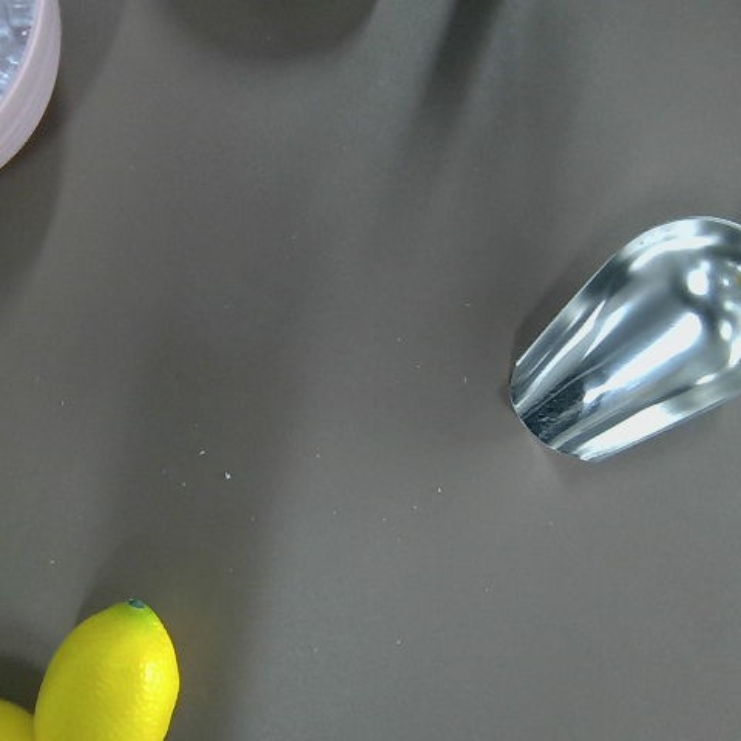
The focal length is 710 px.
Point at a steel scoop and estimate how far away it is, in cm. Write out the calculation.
Pixel: (680, 323)
Edges: (647, 232), (726, 400)
Size in the image = √((726 - 647)² + (400 - 232)²) = 186 px
Real size ≈ 9.8 cm
Distance from the camera = focal length × real size / size in the image = 710 × 9.8 / 186 = 37.4 cm
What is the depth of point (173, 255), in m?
0.400
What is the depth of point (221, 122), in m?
0.404
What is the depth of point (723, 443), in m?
0.401
